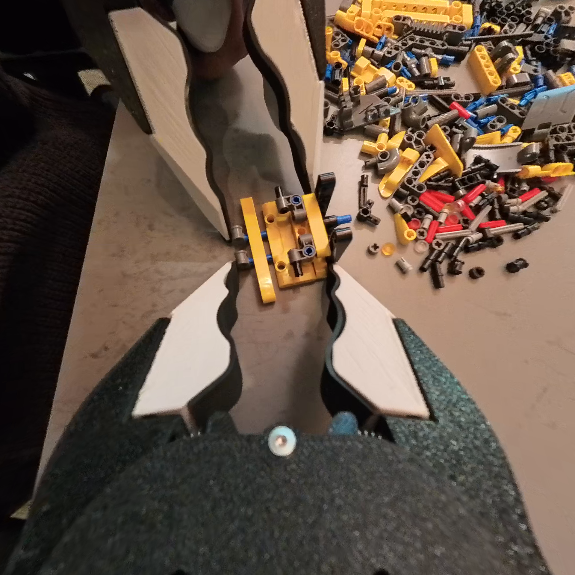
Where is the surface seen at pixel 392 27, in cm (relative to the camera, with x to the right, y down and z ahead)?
(8.3, -20.4, 19.0)

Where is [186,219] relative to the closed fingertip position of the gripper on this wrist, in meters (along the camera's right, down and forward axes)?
(-0.069, -0.032, 0.010)

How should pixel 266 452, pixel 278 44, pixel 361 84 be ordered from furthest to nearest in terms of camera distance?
1. pixel 361 84
2. pixel 278 44
3. pixel 266 452

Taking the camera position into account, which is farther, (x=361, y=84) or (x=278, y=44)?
(x=361, y=84)

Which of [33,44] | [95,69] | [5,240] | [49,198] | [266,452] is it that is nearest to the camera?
[266,452]

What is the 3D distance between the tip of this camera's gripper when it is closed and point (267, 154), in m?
0.09

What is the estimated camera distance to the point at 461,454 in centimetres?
5.4

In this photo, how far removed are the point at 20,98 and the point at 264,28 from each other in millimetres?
175

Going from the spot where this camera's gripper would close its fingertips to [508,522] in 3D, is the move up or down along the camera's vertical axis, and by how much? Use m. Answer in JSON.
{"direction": "down", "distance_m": 0.058}

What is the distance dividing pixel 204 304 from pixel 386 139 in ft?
0.55

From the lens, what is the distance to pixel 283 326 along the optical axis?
5.83 inches

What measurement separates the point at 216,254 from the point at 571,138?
26.0 cm

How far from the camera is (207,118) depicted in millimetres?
181

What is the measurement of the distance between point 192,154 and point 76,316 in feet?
0.39

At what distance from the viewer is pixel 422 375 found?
0.232 ft

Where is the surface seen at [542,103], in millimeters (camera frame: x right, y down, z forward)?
(178, -128, 168)

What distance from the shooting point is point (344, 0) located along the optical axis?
0.645 ft

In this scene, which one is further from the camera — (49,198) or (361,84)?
(361,84)

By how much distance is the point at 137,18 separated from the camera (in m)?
0.10

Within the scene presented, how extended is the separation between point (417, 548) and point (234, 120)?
228 mm

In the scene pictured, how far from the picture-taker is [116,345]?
0.472 feet

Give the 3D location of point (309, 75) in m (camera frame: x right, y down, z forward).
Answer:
(0.011, -0.104, 0.118)

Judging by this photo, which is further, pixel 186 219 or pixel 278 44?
pixel 186 219

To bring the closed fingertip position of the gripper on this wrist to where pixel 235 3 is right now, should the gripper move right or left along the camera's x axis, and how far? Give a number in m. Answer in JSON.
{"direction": "left", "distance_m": 0.027}

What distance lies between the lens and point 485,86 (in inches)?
7.25

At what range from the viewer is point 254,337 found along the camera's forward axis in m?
0.15
